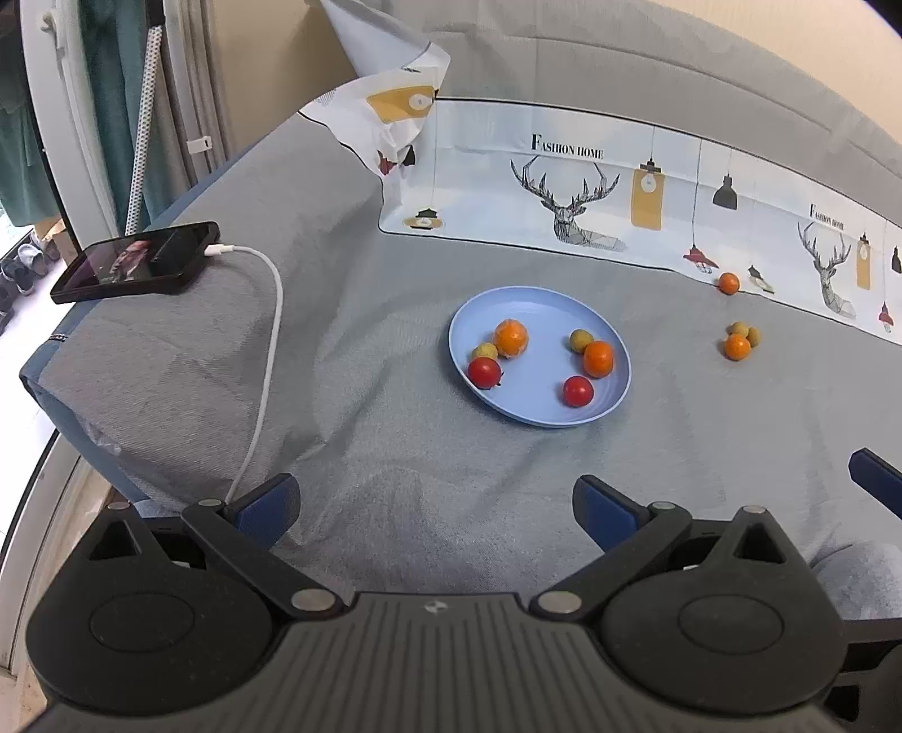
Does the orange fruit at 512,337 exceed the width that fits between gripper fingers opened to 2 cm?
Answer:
Yes.
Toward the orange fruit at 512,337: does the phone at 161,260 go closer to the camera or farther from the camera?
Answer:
farther
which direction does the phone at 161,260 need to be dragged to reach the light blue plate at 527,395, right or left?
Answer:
right
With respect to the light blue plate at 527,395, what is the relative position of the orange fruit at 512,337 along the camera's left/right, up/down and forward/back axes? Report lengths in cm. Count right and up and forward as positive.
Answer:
-1.4, 5.8, 0.9
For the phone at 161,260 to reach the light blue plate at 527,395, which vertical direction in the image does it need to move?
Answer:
down
